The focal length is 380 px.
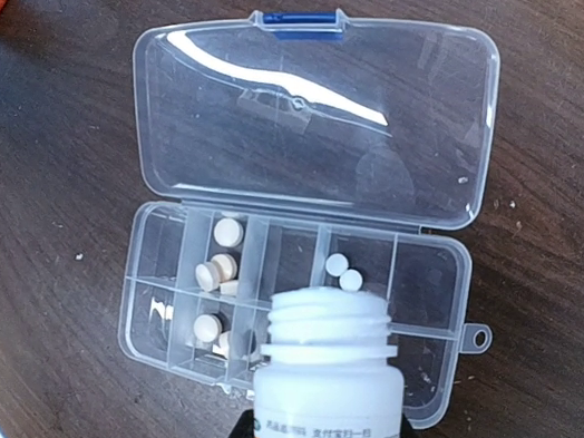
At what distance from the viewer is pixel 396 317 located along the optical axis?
0.13 meters

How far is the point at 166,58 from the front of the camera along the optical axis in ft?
0.42

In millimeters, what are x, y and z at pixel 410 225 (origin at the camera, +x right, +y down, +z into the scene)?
(41, 2, 126)

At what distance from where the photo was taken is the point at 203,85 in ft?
0.43

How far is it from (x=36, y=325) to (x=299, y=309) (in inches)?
7.37

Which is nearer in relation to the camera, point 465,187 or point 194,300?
point 465,187

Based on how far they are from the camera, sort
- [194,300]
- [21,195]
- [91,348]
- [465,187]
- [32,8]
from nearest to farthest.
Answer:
[465,187], [194,300], [91,348], [21,195], [32,8]

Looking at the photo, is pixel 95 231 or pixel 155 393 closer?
pixel 155 393

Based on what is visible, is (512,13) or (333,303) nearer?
(333,303)

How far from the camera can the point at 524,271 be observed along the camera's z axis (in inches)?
4.73

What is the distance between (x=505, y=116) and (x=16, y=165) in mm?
276

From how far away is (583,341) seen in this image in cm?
10.9

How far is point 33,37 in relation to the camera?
0.741ft

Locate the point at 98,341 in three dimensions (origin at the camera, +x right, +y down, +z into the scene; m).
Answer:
(-0.096, 0.059, 0.163)

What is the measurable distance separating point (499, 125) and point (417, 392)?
0.355 feet

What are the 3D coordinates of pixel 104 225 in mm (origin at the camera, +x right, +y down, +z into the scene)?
(-93, 3, 172)

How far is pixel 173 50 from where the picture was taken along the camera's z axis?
0.13 meters

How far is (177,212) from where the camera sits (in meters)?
0.15

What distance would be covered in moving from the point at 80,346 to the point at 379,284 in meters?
0.15

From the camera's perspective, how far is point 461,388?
11.9 centimetres

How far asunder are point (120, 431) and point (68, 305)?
6.9cm

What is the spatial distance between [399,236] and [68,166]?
17.7 centimetres

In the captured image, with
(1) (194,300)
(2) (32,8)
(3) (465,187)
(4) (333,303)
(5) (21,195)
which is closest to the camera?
(4) (333,303)
